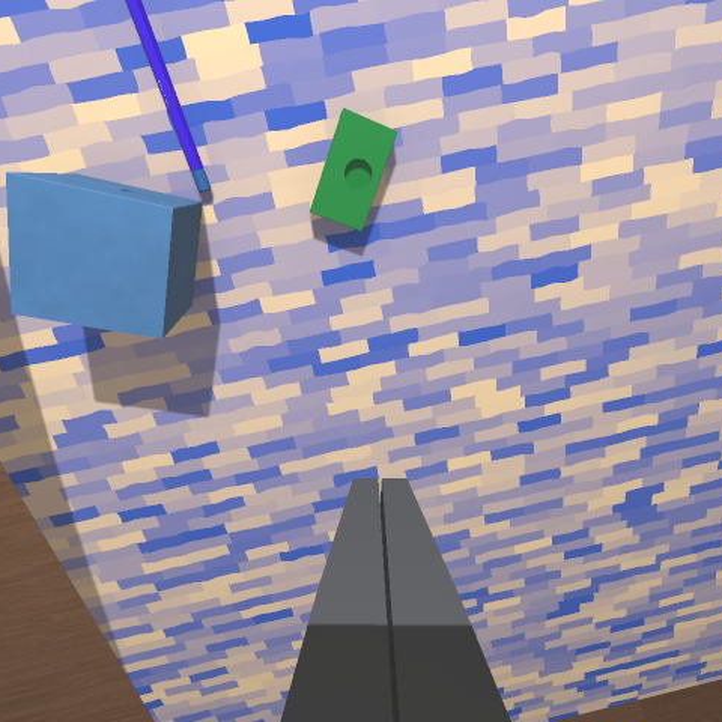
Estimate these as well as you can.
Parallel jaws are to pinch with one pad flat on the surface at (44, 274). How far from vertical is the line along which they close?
0°

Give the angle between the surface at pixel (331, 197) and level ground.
0°

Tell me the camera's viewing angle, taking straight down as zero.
23°

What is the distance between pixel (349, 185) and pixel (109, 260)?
16 cm

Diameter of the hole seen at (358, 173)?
2 cm

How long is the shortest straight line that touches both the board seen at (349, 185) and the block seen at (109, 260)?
8 cm

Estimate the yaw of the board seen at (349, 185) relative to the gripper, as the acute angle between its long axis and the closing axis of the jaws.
71°

